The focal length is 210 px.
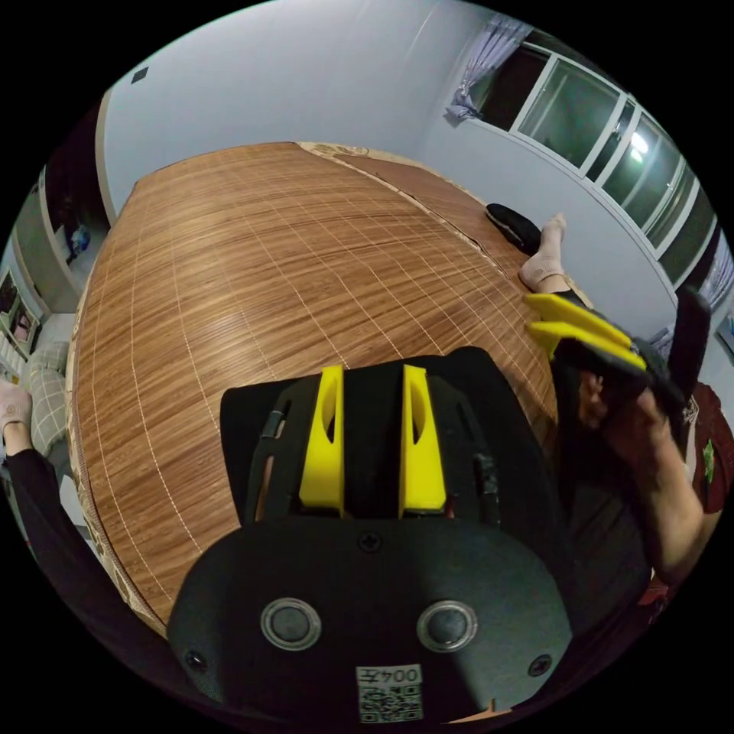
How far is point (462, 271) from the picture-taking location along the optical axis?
42.8 centimetres

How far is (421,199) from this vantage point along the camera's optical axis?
61.2 centimetres

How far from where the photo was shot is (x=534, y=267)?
511mm

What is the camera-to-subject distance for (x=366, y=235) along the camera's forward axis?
0.393 m

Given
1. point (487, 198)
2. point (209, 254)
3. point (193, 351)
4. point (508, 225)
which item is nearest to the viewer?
point (193, 351)

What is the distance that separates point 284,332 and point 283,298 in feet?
0.190

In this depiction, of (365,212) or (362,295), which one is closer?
(362,295)

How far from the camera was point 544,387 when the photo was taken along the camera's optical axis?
1.138ft

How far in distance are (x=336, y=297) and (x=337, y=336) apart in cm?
6.7

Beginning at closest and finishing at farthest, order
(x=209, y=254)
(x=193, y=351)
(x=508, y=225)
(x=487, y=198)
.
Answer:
(x=193, y=351)
(x=209, y=254)
(x=508, y=225)
(x=487, y=198)

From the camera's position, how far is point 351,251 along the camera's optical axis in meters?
0.352

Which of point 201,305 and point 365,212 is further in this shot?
point 365,212

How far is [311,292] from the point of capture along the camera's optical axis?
0.285 metres

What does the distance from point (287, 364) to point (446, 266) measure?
38.7cm

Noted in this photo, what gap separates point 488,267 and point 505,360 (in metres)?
0.310

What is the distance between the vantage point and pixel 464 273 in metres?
0.428

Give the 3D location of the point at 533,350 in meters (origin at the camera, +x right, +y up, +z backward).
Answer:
(0.346, 0.050, -0.384)

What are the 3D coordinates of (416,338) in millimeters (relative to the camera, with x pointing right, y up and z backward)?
(63, 51, -301)

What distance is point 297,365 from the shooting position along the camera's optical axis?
0.234 m

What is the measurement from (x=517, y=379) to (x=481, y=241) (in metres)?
0.520

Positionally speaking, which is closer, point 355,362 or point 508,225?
point 355,362

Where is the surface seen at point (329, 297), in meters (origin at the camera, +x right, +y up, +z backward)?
(-0.060, 0.108, -0.290)

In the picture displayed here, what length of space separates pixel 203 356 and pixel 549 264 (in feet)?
2.767
